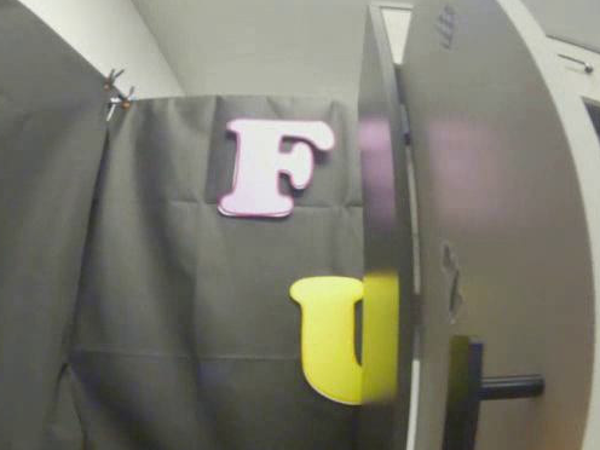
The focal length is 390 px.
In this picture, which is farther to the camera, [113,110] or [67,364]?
[113,110]

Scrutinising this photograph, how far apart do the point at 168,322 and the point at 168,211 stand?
30.3cm

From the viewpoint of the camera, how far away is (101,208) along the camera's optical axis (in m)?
0.87

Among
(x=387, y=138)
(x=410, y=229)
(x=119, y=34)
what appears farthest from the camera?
(x=119, y=34)

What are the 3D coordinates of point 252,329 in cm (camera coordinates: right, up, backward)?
(-10.2, -24.9, -78.2)

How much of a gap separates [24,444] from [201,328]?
18.73 inches

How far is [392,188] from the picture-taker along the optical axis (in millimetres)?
394

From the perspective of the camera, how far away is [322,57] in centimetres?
241.4

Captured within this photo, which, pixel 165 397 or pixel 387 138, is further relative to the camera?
pixel 165 397

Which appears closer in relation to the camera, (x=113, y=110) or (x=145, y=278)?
(x=145, y=278)

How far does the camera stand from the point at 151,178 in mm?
929

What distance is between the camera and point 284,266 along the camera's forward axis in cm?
85.1

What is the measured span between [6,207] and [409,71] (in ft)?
2.39

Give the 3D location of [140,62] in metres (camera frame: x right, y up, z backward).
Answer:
(-0.899, 1.140, -1.970)

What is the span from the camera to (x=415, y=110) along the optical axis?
0.38 meters

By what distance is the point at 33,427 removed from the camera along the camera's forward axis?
0.52 m

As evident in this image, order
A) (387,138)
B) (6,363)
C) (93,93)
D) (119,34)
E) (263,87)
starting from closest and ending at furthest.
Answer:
(387,138), (6,363), (93,93), (119,34), (263,87)

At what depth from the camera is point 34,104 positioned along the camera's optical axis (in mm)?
690

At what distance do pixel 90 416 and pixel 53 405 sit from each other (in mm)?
96

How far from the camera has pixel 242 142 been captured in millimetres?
1005

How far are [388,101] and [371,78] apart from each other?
0.13m

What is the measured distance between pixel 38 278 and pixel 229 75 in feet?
7.86

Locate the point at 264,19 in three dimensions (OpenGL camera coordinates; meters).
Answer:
(-0.202, 1.457, -2.070)
